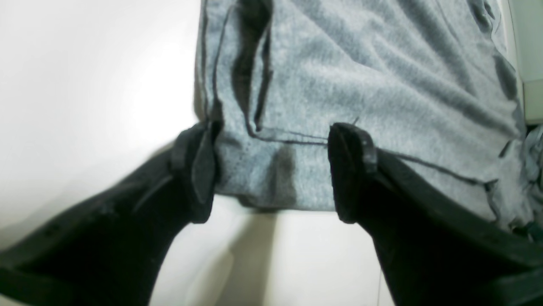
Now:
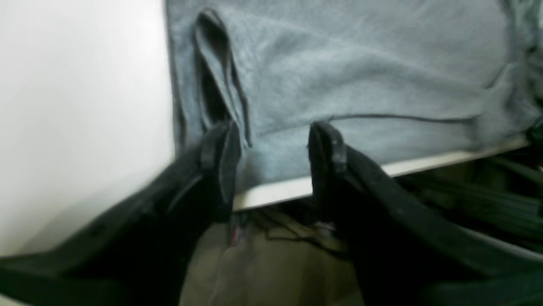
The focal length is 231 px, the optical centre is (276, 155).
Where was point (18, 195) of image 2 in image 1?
out of view
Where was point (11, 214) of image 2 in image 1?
out of view
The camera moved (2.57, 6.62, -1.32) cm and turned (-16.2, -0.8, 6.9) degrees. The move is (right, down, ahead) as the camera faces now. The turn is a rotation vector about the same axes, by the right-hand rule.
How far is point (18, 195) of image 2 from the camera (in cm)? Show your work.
Same point in image 1: out of view, so can't triangulate
Depth ≈ 10.6 cm
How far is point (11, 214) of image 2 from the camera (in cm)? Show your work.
Same point in image 1: out of view, so can't triangulate
Depth ≈ 10.6 cm
